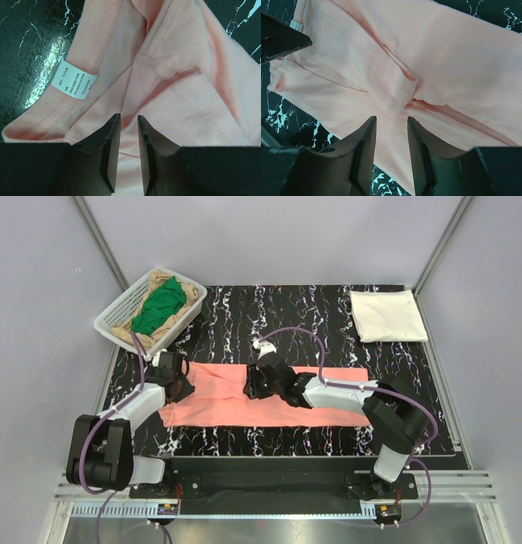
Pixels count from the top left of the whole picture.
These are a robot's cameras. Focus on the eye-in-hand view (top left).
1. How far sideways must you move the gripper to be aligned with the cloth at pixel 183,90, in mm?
51 millimeters right
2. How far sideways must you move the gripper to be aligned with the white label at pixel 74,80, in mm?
48 millimeters left
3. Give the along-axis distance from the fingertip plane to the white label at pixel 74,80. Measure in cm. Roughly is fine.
2 centimeters
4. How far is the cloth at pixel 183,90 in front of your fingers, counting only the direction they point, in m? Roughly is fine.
0.02 meters
